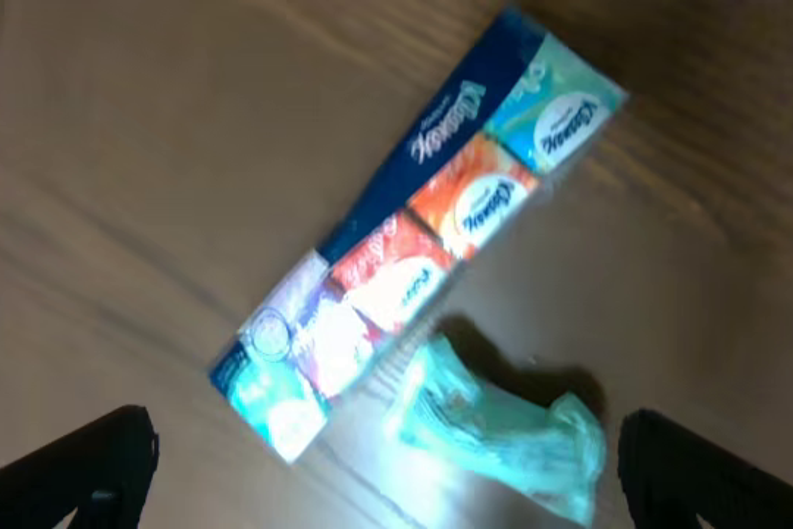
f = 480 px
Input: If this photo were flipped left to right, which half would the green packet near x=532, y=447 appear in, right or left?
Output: left
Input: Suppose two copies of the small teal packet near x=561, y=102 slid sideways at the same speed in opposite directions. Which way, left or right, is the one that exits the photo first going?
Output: right
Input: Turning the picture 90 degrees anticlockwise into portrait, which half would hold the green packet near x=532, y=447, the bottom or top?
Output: top
